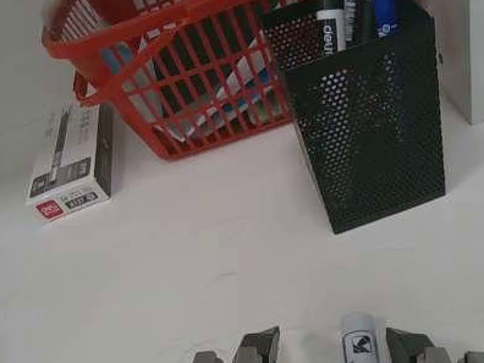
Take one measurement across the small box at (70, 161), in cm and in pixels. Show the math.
True size ≈ 6.5 cm
Edge pixels: (36, 159), (113, 164)
Apparent size = √((113 - 36)² + (164 - 159)²) = 77 px
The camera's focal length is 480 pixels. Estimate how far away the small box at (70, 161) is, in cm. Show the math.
Depth = focal length · true size / apparent size = 480 · 6.5 / 77 = 40.5 cm
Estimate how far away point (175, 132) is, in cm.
36.3
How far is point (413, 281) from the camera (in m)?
0.254
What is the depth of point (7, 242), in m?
0.372
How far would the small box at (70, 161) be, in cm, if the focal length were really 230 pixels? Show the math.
Depth = focal length · true size / apparent size = 230 · 6.5 / 77 = 19.4 cm
